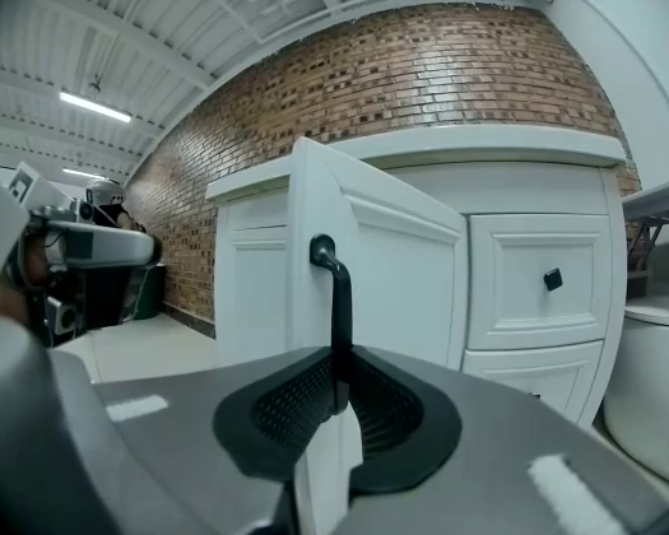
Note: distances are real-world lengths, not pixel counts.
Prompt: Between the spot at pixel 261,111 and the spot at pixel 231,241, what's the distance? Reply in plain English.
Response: Measured point to point, the spot at pixel 261,111 and the spot at pixel 231,241 are 124.9 centimetres apart.

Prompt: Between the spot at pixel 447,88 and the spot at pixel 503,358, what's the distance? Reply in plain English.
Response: The distance of the spot at pixel 447,88 from the spot at pixel 503,358 is about 109.2 centimetres.

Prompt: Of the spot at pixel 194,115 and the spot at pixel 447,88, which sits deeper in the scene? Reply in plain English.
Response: Comparing the spot at pixel 447,88 and the spot at pixel 194,115, the more distant object is the spot at pixel 194,115.

